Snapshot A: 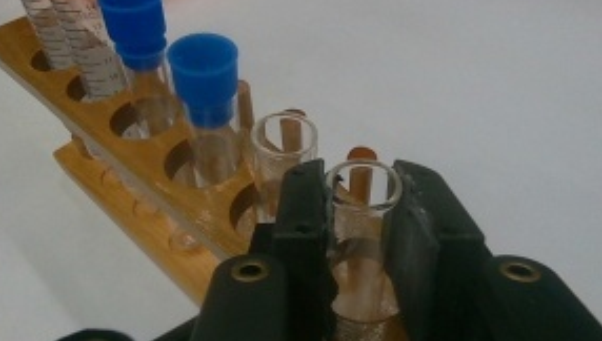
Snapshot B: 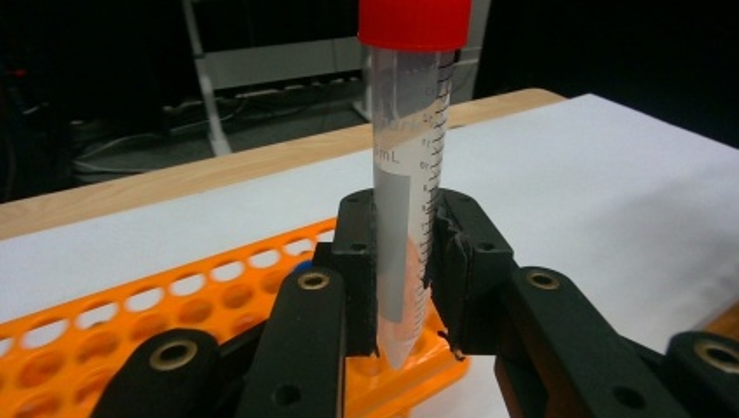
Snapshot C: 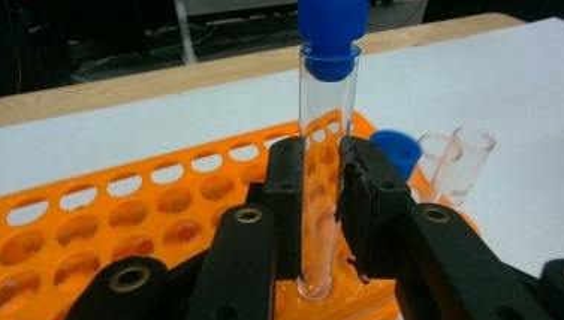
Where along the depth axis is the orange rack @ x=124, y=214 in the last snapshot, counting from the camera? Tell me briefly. Roughly 165mm.
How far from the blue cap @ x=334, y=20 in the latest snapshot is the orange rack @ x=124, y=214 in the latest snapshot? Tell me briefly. About 149mm.
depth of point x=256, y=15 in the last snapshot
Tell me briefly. Close to 2086mm.
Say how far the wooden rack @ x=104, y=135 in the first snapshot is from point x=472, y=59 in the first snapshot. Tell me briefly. Around 244mm, point to point.
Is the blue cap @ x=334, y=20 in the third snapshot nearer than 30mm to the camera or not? No
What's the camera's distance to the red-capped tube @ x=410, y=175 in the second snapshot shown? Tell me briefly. Looks like 74mm.
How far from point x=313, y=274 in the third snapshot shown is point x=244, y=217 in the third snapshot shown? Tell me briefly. Just about 43mm.
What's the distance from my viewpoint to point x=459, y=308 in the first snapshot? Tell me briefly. Roughly 77mm from the viewpoint.
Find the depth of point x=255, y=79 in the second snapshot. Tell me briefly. 1643mm from the camera.
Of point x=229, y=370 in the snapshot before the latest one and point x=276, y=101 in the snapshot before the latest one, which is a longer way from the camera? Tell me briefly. The more distant is point x=276, y=101 in the snapshot before the latest one.
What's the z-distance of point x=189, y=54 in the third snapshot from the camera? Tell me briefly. Its depth is about 1599mm.
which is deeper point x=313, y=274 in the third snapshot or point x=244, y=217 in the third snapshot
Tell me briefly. Point x=313, y=274 in the third snapshot is the more distant one.
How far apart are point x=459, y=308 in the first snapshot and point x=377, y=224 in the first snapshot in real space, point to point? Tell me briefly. It comes to 21mm.
